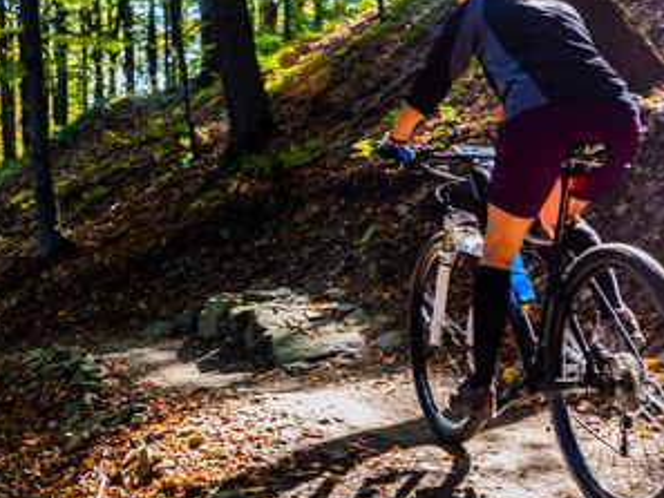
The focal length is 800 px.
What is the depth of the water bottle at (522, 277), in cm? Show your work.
Edge pixels: (517, 254), (529, 306)
Physical size: about 26.1 cm
Apparent size = sqrt((529 - 517)^2 + (306 - 254)^2) = 53 px
Distance from the camera = focal length * physical size / apparent size = 800 * 26.1 / 53 = 394.0 cm
